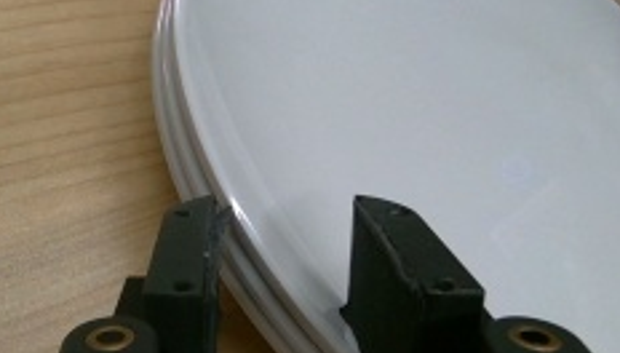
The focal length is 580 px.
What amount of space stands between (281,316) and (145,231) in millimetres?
48

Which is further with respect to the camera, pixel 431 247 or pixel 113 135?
pixel 113 135

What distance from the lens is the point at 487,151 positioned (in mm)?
183

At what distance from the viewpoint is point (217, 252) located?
0.294ft

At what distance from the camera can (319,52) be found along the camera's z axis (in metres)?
0.17

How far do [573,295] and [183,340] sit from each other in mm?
129

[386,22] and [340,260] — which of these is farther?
[386,22]

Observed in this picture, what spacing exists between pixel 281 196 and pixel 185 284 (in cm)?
4.2

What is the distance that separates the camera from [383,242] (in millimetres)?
84

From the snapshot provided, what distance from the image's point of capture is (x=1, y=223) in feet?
0.37

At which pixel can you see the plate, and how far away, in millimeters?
[471, 135], 184 millimeters

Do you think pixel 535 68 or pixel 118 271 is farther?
pixel 535 68

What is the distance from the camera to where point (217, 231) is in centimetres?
9.1

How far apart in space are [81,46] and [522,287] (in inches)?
5.10

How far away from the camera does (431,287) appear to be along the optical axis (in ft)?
0.24

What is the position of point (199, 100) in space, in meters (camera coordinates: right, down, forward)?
(-0.020, -0.014, 0.104)

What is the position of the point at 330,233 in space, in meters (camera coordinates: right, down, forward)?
(0.004, 0.012, 0.117)

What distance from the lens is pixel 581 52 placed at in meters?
0.22
